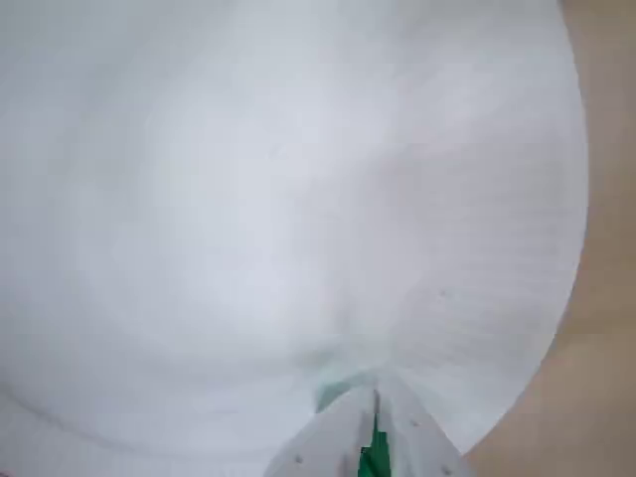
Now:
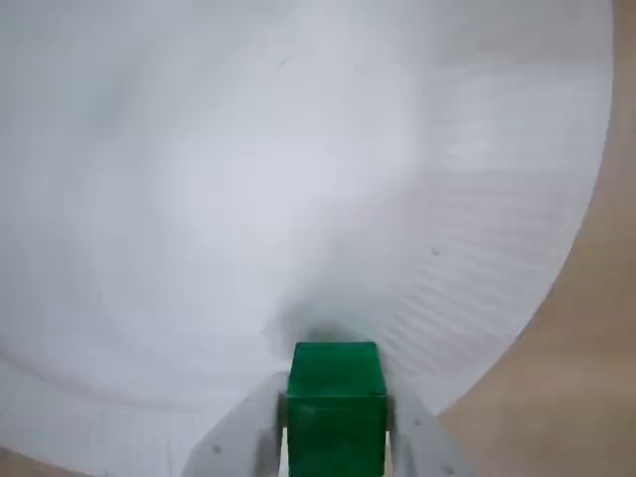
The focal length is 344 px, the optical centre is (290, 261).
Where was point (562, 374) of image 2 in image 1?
[597, 381]
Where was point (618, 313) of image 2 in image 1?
out of view
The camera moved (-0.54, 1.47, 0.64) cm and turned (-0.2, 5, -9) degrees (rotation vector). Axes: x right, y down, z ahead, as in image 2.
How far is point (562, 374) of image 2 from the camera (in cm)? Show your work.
Match in image 1: (597, 381)
Lens distortion: small
Corrected for the turn = (597, 381) rotated by (0.2, -5, 9) degrees = (526, 413)
Parallax in y = 413 - 374 = 39 px
Pixels from centre = 413 - 261 = 152 px
Depth = (focal length * move down - pixels from centre * move ahead) / parallax = (344 * 1.47 - 152 * 0.64) / 39 = (505.68 - 97.28) / 39 = 408.4 / 39 = 10.5 cm
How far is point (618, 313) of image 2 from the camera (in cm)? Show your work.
Match in image 1: out of view, so can't triangulate
Estimated depth ≈ 9.1 cm
